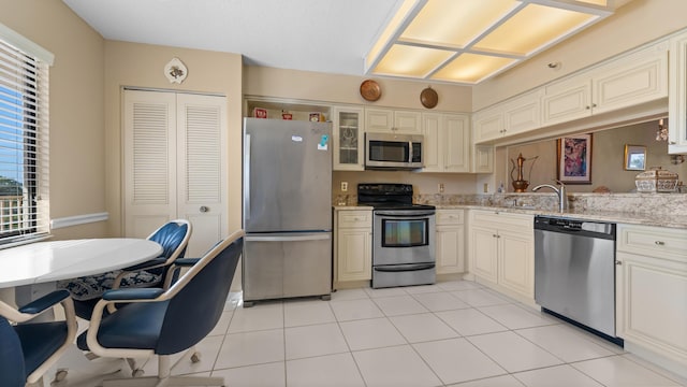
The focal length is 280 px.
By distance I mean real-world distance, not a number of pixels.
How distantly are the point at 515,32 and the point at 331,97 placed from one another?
6.19ft

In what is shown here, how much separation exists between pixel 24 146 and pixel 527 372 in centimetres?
350

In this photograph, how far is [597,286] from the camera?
79.4 inches

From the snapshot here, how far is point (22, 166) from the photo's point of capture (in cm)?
183

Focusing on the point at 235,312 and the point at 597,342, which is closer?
the point at 597,342

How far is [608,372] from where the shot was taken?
1.69 meters

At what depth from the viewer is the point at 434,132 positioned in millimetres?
3615

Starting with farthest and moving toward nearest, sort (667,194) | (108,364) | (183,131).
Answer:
(183,131) > (667,194) > (108,364)

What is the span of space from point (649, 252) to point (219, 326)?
302 centimetres

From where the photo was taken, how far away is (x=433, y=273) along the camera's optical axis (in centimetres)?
327

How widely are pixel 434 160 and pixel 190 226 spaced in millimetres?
2817

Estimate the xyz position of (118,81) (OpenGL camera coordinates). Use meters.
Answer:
(-2.10, 1.05, -2.63)

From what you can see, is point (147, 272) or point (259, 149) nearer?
point (147, 272)

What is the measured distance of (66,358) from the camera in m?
1.66

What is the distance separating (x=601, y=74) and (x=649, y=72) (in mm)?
324

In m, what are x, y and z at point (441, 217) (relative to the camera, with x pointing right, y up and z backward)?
(1.16, -0.29, -3.34)

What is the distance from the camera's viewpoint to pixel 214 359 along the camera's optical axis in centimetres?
181

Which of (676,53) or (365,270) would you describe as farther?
(365,270)

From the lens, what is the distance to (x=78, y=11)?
2.21m

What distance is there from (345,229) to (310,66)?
187cm

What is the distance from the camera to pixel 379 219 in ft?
10.2

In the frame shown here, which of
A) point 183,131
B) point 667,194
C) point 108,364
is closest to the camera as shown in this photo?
point 108,364

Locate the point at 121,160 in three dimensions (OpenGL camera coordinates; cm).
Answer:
(-208, 31, -264)
